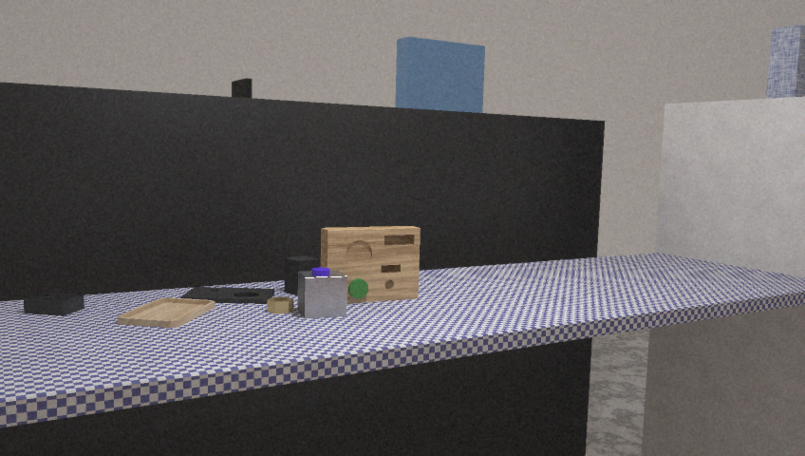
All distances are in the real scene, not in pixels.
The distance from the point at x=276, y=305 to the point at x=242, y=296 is 5.7 inches.
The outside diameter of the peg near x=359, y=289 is 1.4 inches.
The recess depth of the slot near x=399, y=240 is 1.0 inches.
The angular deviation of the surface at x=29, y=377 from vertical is 90 deg.
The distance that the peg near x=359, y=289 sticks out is 0.3 inches.
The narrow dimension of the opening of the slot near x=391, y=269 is 0.6 inches.
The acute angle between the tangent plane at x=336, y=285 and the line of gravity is 0 deg.
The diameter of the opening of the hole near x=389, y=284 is 0.7 inches.
